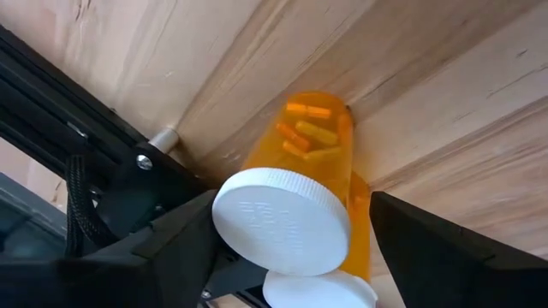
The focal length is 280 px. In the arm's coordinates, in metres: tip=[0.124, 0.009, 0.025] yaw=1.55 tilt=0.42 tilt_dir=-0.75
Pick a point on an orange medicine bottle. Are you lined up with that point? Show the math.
Orange medicine bottle: pixel (282, 219)
Where the gripper would land: (301, 204)
Gap right in the picture ≈ -0.001 m
Gap up in the picture ≈ 0.014 m (measured in the arm's xy plane; from this camera angle, the point appears below the landing spot)
Picture right, in the arm's axes = (cos(yaw), sin(yaw)) = (cos(1.55), sin(1.55)) = (0.021, 1.000)
Picture up, in the arm's axes = (-sin(yaw), cos(yaw)) = (-1.000, 0.021)
Move = gap right × picture right + gap up × picture up = -0.001 × (0.021, 1.000) + 0.014 × (-1.000, 0.021) = (-0.014, -0.001) m
Target = tip + move = (0.124, 0.009) + (-0.014, -0.001) = (0.110, 0.008) m
Distance to move = √((-0.014)² + (-0.001)²) = 0.014 m
Lined up (within 0.02 m)? 0.014 < 0.02, so yes
